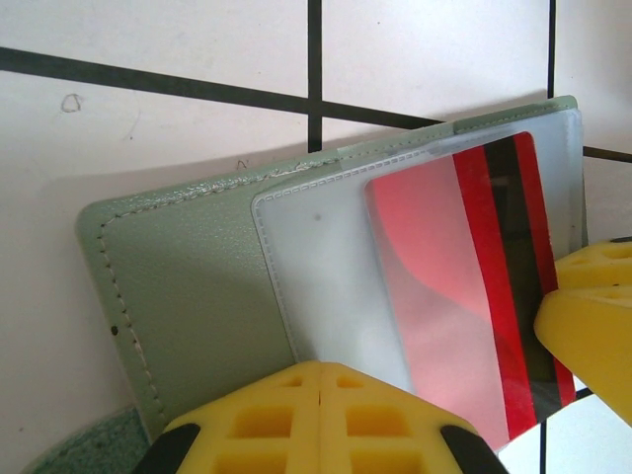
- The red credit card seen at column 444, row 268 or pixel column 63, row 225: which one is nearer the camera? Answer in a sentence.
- Pixel column 63, row 225 is nearer the lens.
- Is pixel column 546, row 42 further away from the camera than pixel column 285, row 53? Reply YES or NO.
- YES
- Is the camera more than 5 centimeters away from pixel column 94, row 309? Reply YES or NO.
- YES
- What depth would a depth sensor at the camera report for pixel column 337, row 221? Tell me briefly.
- About 9.2 centimeters from the camera.
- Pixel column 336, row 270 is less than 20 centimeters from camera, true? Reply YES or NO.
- YES
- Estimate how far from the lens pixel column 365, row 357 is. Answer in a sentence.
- That's 9.7 centimeters.
